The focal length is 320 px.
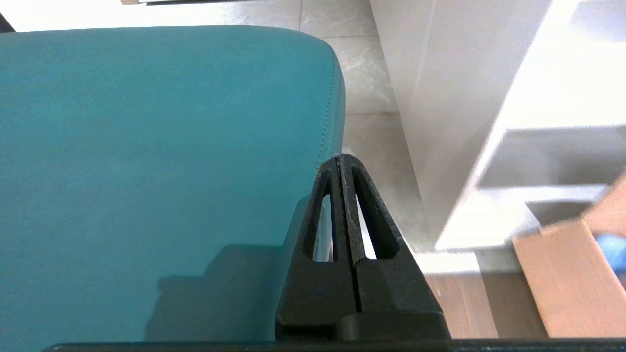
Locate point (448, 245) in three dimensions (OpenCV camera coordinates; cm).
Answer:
(33.7, 17.0, 78.4)

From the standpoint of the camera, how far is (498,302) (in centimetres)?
70.1

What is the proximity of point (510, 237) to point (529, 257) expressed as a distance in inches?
2.18

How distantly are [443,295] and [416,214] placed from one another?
23.1cm

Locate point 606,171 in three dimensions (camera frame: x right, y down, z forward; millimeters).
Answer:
(719, -13, 763)

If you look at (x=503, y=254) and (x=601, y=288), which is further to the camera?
(x=503, y=254)

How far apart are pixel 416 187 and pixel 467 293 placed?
32.1 centimetres

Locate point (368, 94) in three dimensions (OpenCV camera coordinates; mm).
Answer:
(216, -333, 1261)

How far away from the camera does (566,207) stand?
70.0 centimetres

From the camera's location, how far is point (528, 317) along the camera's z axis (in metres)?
0.677

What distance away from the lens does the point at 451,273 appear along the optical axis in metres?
0.755

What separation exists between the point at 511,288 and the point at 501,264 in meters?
0.056

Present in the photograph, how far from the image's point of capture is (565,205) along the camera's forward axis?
70.2cm

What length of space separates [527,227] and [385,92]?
75.6 centimetres

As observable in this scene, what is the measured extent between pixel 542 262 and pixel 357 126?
27.39 inches

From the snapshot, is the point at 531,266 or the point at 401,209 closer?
the point at 531,266

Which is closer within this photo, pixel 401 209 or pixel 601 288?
pixel 601 288

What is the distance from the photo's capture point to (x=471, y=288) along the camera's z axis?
0.727m

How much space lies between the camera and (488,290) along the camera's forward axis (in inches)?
28.44

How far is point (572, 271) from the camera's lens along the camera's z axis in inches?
22.43

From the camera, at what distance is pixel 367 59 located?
55.84 inches
